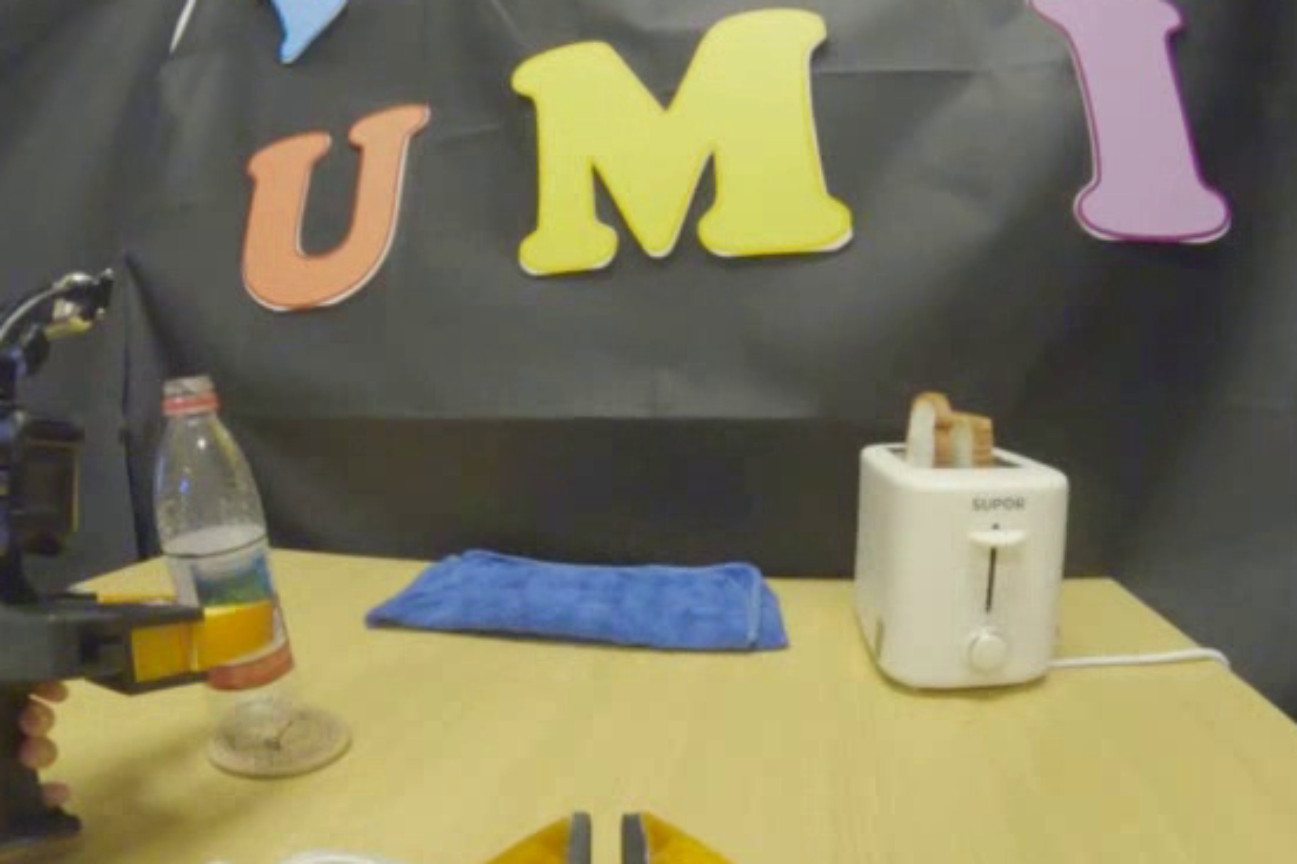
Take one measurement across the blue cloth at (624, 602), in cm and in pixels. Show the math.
Physical size ≈ 34.9 cm
Opposite edges: (402, 592), (778, 609)
Apparent size = √((778 - 402)² + (609 - 592)²) = 376 px
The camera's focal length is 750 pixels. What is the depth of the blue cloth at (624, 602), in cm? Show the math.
Distance from the camera = focal length × physical size / apparent size = 750 × 34.9 / 376 = 69.6 cm
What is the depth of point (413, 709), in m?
0.476
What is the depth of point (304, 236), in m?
0.917
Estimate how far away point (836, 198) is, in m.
0.638
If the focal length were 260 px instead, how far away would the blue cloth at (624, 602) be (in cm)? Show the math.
Distance from the camera = focal length × physical size / apparent size = 260 × 34.9 / 376 = 24.1 cm
